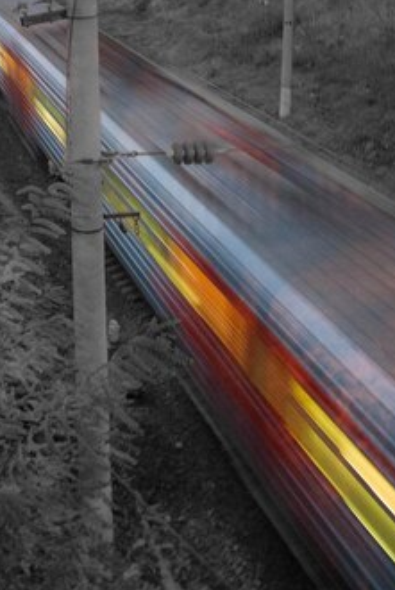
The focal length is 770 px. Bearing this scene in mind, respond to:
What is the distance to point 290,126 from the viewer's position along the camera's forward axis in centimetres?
1952

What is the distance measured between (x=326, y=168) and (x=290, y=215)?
1908 mm

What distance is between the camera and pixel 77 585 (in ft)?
14.5

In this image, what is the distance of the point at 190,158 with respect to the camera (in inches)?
262

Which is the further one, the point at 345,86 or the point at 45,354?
the point at 345,86

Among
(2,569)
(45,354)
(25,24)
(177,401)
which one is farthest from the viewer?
(177,401)

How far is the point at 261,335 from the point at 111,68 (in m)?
8.70

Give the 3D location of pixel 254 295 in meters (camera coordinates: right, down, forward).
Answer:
(0.51, 0.00, 6.91)

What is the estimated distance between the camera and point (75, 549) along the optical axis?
440cm

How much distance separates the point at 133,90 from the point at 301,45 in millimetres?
13615

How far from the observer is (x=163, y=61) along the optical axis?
28078 mm

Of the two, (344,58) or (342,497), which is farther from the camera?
(344,58)

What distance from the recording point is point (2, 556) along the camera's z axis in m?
4.30

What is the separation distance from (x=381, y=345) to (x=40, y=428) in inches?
103

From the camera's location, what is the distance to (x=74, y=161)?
6.33 meters

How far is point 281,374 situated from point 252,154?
391cm

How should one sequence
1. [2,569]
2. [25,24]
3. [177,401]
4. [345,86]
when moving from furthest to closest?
[345,86]
[177,401]
[25,24]
[2,569]

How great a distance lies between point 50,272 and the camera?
40.2 ft

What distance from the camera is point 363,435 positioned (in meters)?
5.39

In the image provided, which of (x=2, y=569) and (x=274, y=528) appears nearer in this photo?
(x=2, y=569)

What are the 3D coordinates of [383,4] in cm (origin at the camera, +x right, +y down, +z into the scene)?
(595, -928, 2364)

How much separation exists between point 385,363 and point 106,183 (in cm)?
647

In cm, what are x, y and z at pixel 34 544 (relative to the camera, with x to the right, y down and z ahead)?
(-89, 136, 445)
